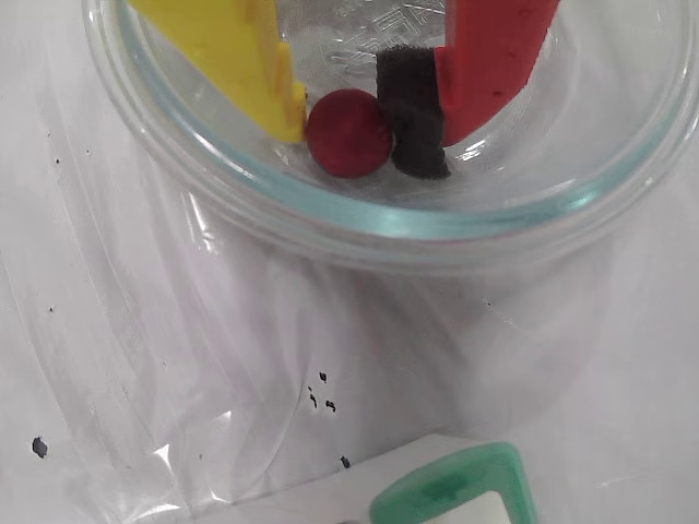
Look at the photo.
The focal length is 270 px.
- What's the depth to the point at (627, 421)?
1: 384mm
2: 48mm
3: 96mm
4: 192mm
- 3
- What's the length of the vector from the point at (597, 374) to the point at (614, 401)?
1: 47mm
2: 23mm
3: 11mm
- 3
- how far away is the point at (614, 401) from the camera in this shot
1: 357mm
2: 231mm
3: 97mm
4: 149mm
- 3
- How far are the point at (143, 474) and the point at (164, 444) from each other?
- 14mm.
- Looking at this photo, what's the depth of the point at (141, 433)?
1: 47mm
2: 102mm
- 2
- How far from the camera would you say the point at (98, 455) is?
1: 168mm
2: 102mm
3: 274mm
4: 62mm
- 2
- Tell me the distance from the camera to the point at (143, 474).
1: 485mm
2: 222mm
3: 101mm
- 3
